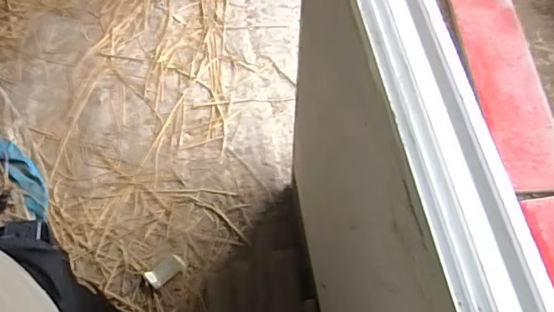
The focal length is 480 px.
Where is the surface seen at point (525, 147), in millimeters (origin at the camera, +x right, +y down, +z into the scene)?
(213, -7, 431)

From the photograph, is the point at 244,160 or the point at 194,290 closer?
the point at 194,290

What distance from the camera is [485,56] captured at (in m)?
0.467

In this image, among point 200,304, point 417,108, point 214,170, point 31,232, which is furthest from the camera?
point 214,170

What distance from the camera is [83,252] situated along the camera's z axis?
4.467 ft

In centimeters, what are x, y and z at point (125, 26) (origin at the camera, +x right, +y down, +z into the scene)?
(-54.6, -46.6, 167.0)

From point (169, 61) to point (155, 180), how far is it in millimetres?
436

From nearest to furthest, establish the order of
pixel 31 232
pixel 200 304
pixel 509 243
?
pixel 509 243 < pixel 31 232 < pixel 200 304

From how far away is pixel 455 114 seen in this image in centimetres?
41.6

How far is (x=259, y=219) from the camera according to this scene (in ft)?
4.635

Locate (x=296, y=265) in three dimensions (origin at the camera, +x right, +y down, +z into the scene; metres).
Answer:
(0.048, 0.286, 1.255)

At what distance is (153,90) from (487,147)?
1344 mm

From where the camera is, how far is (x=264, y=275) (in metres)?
1.279

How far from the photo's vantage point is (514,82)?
18.03 inches

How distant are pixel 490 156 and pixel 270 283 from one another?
3.090 feet

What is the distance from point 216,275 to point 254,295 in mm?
135

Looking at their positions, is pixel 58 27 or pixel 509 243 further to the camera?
pixel 58 27

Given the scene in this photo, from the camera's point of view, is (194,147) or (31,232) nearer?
(31,232)

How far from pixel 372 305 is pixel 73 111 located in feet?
4.267

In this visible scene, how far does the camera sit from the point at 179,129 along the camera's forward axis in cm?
154.3

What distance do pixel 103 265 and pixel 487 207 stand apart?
120.3 centimetres

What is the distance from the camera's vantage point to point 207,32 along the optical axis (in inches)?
66.21

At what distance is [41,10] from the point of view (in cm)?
172.5
